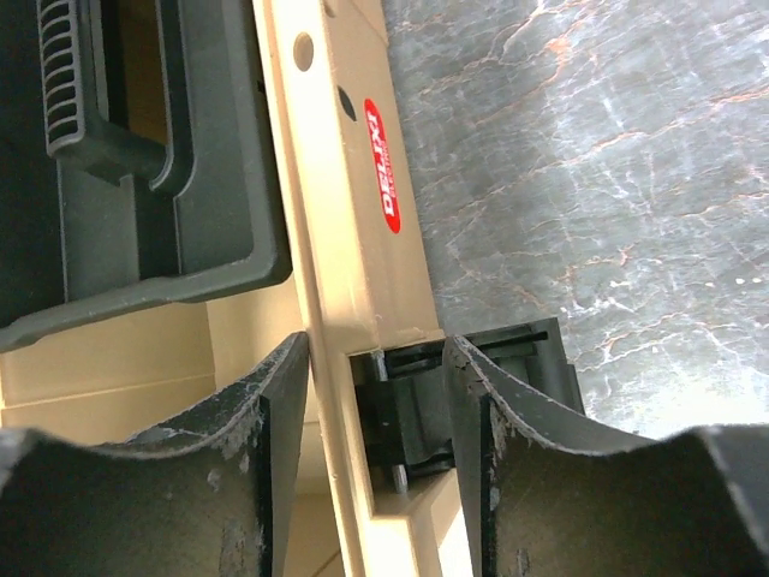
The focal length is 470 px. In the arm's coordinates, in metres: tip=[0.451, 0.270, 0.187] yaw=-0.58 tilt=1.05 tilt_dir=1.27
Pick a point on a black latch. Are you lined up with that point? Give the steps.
Black latch: pixel (399, 381)
Where the gripper would land, going straight down: (375, 345)
Offset right in the image ≈ 0.005 m
Offset up in the image ≈ -0.011 m
Image right, in the arm's axes = (cos(yaw), sin(yaw)) = (cos(-0.58), sin(-0.58)) = (0.836, -0.548)
Image up, in the arm's axes = (-sin(yaw), cos(yaw)) = (0.548, 0.836)
Move = offset right × image right + offset up × image up = 0.005 × (0.836, -0.548) + (-0.011) × (0.548, 0.836) = (-0.002, -0.012) m
Goal = tip + move = (0.451, 0.270) + (-0.002, -0.012) = (0.449, 0.258) m
Length of the move = √((-0.002)² + (-0.012)²) = 0.012 m
Lined up (within 0.02 m)? 0.012 < 0.02, so yes
